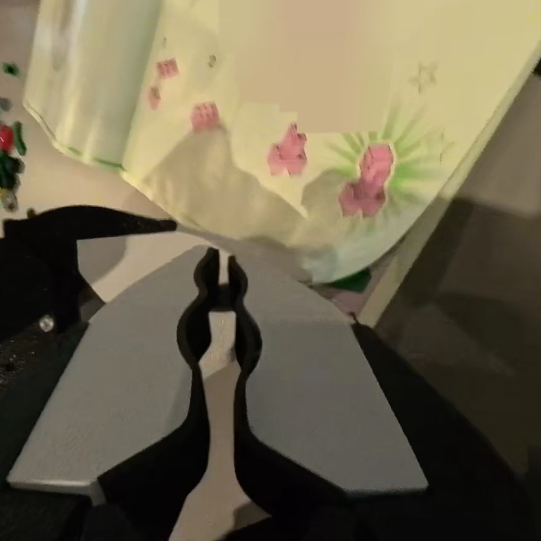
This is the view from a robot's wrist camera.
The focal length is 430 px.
**What's the depth of the point at 194,168 in this frame? Tell me briefly.**
Around 237 mm.

**Depth-wise, the point at 233,396 or the point at 443,473: which comes first? Tell me briefly.**
The nearer one is the point at 443,473.

**Let me know how far beyond the point at 462,311 the point at 208,481 sits along the viewing direction. Tell me briefly.**
Roughly 75 mm farther from the camera.

**Checking: how far is the bag @ 208,195 from my camera right now? Tell me briefly.**
I'd estimate 231 mm.

**Which object lies further away from the lens, the point at 242,272 or the point at 180,6? Tell me briefly.**
The more distant is the point at 180,6.

